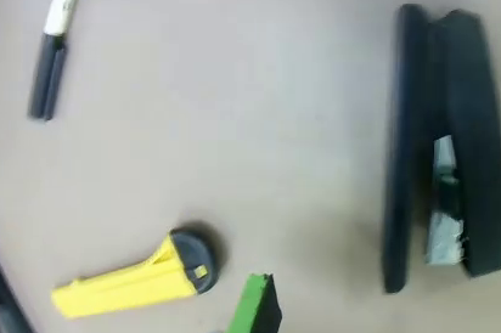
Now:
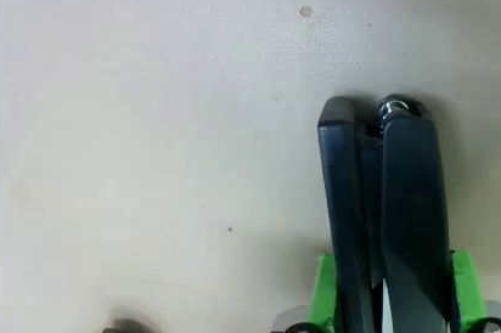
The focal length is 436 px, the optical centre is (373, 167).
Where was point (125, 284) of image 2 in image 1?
[204, 181]
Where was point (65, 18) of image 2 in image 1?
out of view
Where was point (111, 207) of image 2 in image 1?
[207, 102]
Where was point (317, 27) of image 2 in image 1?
out of view
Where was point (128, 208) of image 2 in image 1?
[224, 102]
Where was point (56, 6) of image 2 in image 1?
out of view
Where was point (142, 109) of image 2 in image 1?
[256, 15]
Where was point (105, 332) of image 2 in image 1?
[172, 232]
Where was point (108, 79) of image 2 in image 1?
out of view
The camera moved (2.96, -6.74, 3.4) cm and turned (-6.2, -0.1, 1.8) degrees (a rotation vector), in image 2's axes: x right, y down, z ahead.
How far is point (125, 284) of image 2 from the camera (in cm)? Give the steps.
Same point in image 1: (204, 181)
Lens distortion: too large to triangulate
Estimated depth ≈ 17.6 cm
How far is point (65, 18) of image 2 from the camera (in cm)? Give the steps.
Same point in image 1: out of view, so can't triangulate
Estimated depth ≈ 13.4 cm
